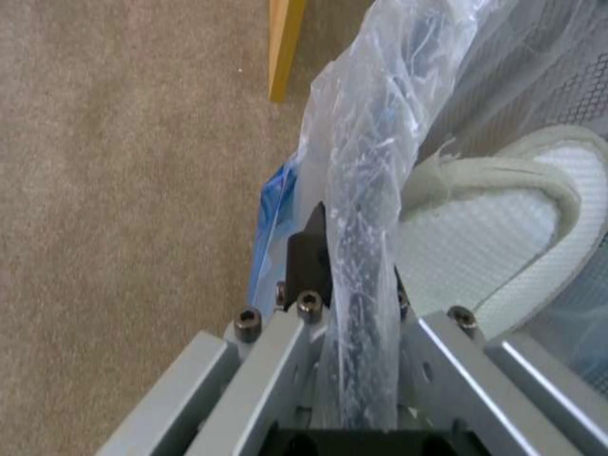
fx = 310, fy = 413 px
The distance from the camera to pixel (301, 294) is 10.9 cm.
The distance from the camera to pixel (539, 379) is 7.3 cm.
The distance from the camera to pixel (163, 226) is 44.4 cm.
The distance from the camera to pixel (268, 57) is 59.8 cm.
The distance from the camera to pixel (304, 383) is 9.7 cm.
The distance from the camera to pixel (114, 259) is 41.3 cm.
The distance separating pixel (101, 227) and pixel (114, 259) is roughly 4.1 cm.
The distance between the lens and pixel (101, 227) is 42.1 cm.
